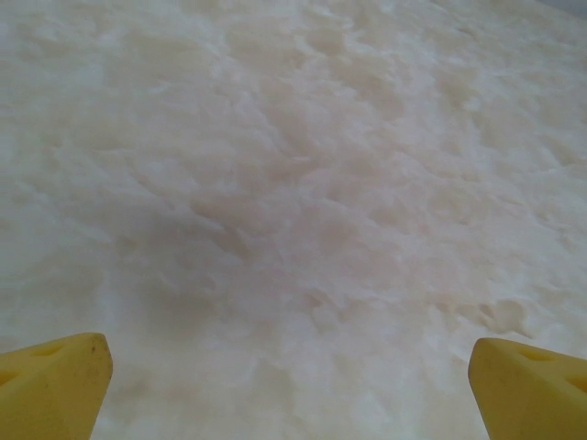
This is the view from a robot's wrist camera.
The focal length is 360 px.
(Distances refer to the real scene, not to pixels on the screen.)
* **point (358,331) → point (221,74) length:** 22.0 centimeters
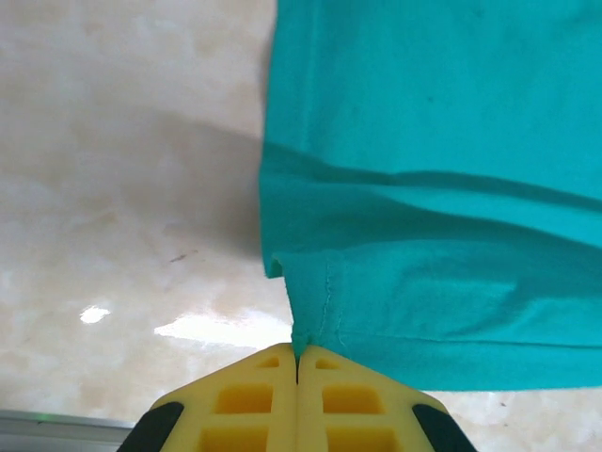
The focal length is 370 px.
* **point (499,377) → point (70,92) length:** 24.6 centimeters
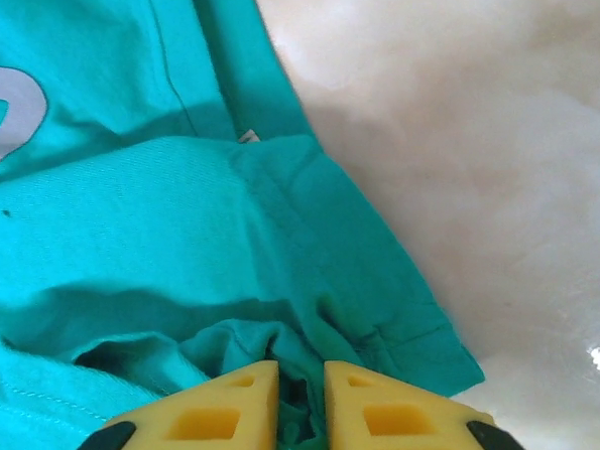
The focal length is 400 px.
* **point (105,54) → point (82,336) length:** 8.6 centimeters
